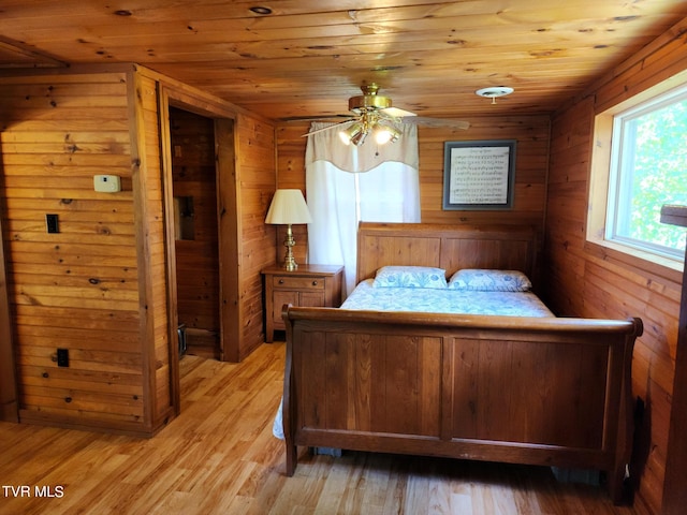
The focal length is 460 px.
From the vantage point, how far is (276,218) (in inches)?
163

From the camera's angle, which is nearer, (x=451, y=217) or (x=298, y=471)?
(x=298, y=471)

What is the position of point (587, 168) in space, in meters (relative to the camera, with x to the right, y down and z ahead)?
(1.56, -0.57, 2.96)

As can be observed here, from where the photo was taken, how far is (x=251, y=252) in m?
4.05

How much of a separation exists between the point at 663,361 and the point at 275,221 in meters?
3.04

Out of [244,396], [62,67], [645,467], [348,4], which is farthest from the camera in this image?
[244,396]

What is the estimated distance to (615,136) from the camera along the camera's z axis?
2773 mm

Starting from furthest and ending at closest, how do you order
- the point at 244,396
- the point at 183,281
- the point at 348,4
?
the point at 183,281 > the point at 244,396 > the point at 348,4

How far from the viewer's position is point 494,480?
2275 mm

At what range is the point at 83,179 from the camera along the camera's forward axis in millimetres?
2576

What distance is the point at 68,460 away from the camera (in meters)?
2.44

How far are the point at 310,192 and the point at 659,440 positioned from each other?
332 centimetres

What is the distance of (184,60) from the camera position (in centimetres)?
236

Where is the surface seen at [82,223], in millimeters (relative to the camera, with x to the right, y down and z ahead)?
(-1478, -191, 2621)

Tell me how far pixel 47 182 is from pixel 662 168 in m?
3.28

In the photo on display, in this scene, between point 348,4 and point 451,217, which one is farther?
point 451,217

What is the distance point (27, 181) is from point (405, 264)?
9.43ft

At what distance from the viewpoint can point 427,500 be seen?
2.13m

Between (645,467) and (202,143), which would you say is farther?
(202,143)

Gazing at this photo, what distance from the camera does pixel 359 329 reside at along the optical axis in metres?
2.20

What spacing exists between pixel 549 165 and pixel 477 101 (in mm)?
1044

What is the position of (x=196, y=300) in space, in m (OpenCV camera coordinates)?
(-1.27, 0.38, 4.02)

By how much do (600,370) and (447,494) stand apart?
0.90 meters
